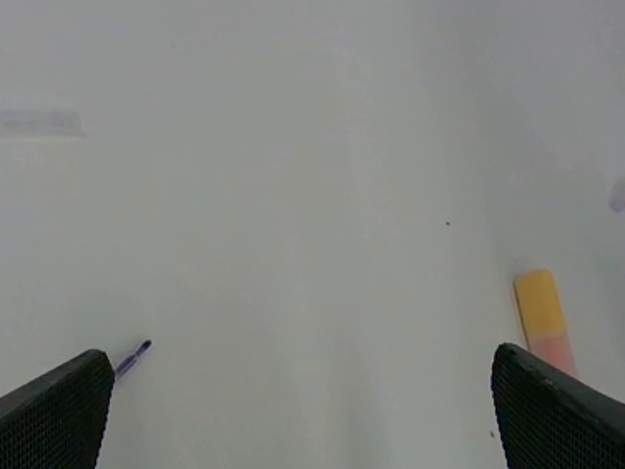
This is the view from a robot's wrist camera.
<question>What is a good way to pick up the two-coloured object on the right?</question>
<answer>Grip it gently across its narrow sides.</answer>
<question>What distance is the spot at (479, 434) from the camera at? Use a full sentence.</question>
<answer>The spot at (479, 434) has a depth from the camera of 0.359 meters.</answer>
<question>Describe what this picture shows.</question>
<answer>Two dark, textured gripper fingers reach over a plain pale surface, with a small yellow-orange and pink object by the right finger and a thin purple-tipped item by the left.</answer>
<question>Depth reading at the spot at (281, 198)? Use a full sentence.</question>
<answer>The scene depth at the spot at (281, 198) is 0.395 meters.</answer>
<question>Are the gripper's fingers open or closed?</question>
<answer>The gripper is open.</answer>
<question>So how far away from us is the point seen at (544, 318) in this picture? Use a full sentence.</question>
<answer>Looking through the camera, the point seen at (544, 318) is about 0.396 meters away.</answer>
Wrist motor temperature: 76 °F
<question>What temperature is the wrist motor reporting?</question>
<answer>76 °F</answer>
